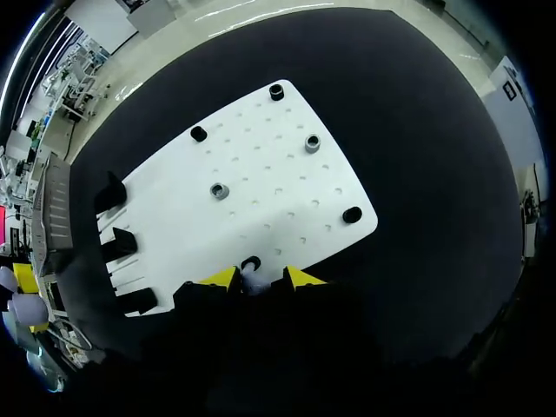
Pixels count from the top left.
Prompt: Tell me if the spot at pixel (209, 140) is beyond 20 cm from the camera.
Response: no

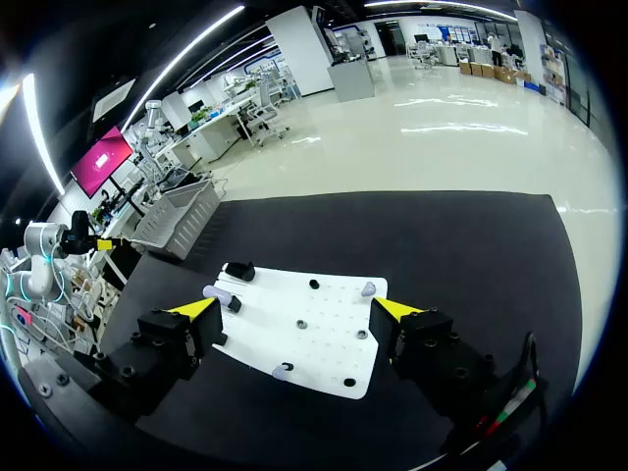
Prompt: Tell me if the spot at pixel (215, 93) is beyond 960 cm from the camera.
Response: no

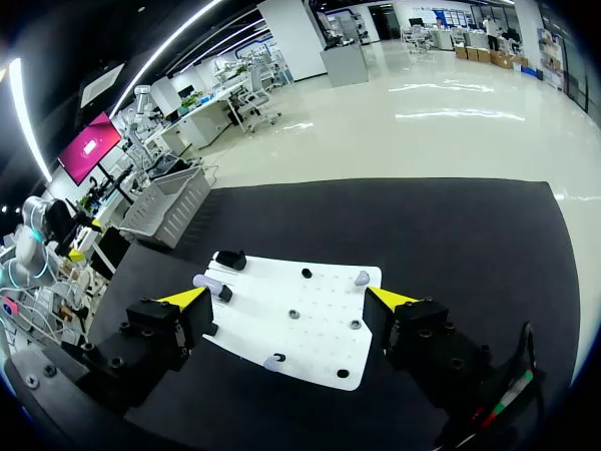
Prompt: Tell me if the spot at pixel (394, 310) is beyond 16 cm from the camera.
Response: no

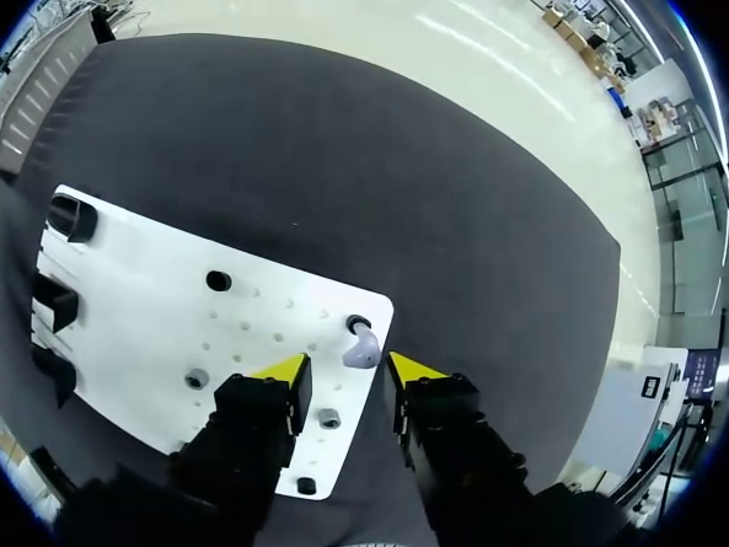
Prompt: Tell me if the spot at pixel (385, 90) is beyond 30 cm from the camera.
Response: no

